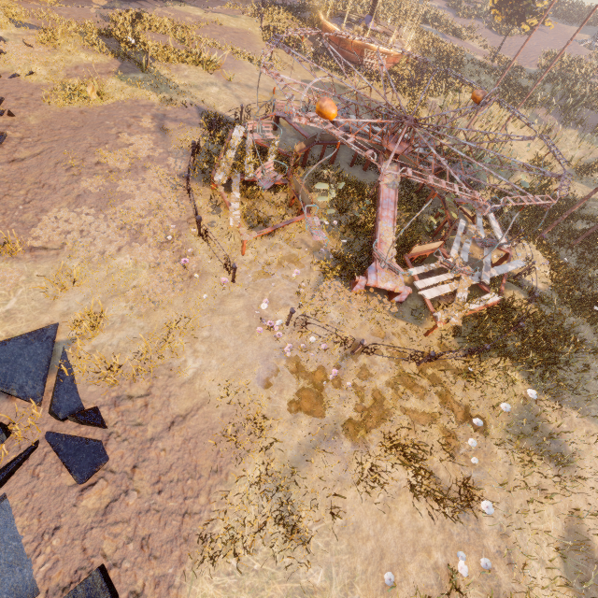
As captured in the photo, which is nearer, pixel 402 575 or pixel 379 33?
pixel 402 575

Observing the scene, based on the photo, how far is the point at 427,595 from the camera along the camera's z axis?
5.57 metres

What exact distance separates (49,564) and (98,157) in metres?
10.8

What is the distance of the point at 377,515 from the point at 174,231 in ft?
29.4

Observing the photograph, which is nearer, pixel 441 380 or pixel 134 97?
pixel 441 380

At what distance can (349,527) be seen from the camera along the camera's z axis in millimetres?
5961

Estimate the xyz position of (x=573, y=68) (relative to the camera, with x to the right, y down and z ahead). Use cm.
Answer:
(2839, -2384, 3095)

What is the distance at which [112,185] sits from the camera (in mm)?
9484

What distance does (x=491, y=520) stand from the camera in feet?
22.1

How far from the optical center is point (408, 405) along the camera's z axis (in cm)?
777

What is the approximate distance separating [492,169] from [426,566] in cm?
2064

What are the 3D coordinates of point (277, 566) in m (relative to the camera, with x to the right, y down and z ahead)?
(-0.39, 5.01, 5.60)

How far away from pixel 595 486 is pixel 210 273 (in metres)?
11.6

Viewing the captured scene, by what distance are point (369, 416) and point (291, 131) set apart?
13611 millimetres

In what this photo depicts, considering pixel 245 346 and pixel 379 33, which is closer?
pixel 245 346

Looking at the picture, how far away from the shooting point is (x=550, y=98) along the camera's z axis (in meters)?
25.9

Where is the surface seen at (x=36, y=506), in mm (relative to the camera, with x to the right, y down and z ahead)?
(-4595, 3645, 5242)

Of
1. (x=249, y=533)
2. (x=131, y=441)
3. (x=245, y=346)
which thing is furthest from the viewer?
(x=245, y=346)

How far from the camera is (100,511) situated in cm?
542

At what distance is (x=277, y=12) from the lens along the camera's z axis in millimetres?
23047

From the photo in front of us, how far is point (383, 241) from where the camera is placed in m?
9.80

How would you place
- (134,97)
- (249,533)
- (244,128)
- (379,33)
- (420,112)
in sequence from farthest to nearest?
1. (379,33)
2. (420,112)
3. (134,97)
4. (244,128)
5. (249,533)

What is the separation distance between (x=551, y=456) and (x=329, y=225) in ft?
30.4
